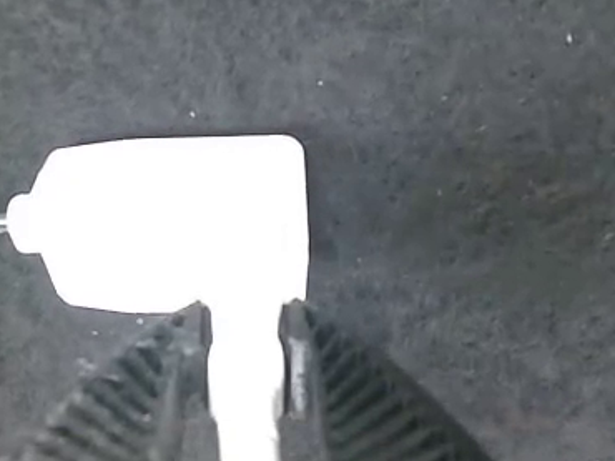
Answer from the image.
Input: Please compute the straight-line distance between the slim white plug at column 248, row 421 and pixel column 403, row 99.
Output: 2.5 inches
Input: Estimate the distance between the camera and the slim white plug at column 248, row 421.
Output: 4.8 inches
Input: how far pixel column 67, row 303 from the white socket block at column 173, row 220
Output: 1.7 inches
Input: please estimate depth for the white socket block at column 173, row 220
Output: 5.4 inches
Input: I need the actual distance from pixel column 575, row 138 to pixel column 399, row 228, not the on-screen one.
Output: 1.4 inches
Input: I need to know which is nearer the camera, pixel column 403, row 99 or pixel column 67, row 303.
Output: Pixel column 403, row 99
